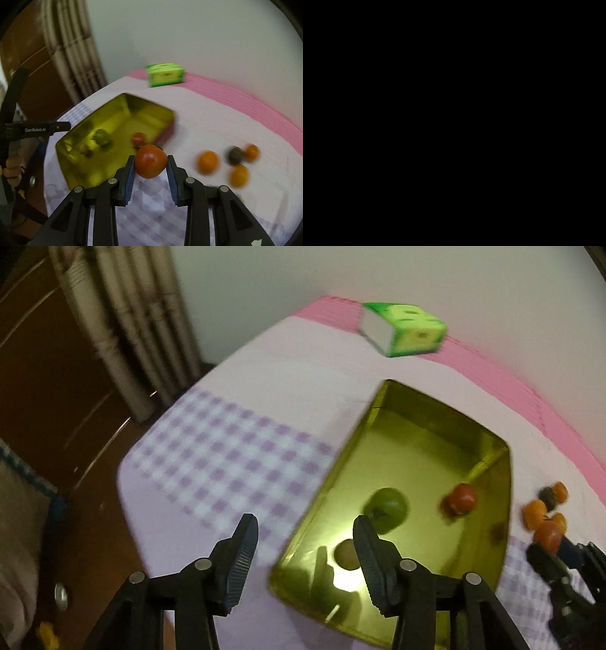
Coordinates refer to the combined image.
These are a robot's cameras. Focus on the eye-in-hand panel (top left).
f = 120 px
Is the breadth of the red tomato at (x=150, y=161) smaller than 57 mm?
yes
